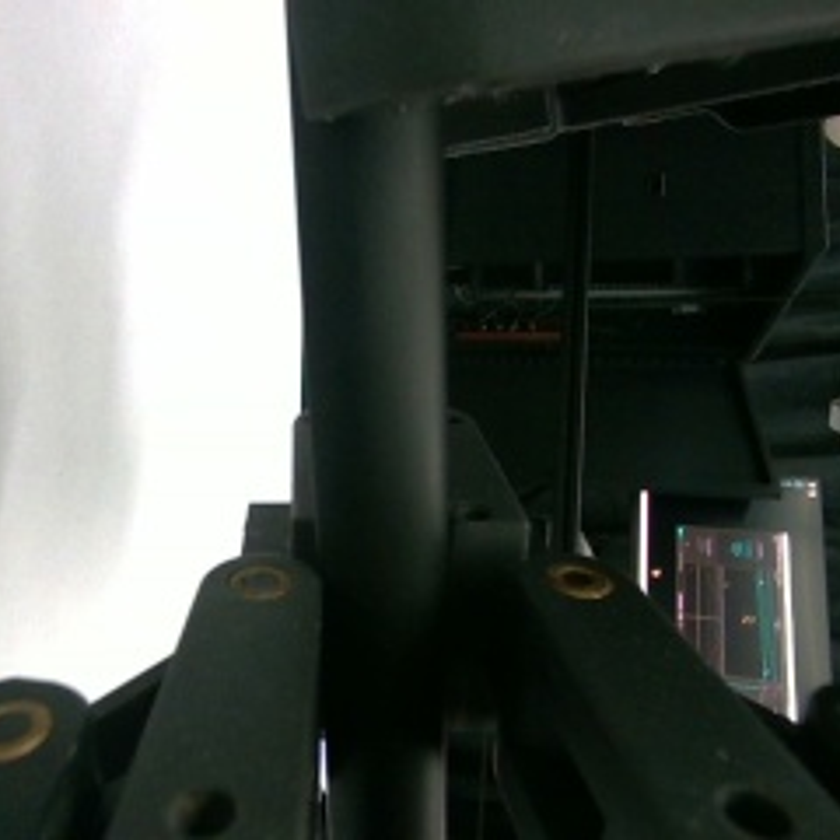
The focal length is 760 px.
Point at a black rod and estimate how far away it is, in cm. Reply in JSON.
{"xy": [369, 155], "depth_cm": 5.9}
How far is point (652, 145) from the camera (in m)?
1.701
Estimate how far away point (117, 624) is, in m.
0.182
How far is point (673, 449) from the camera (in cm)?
177.9
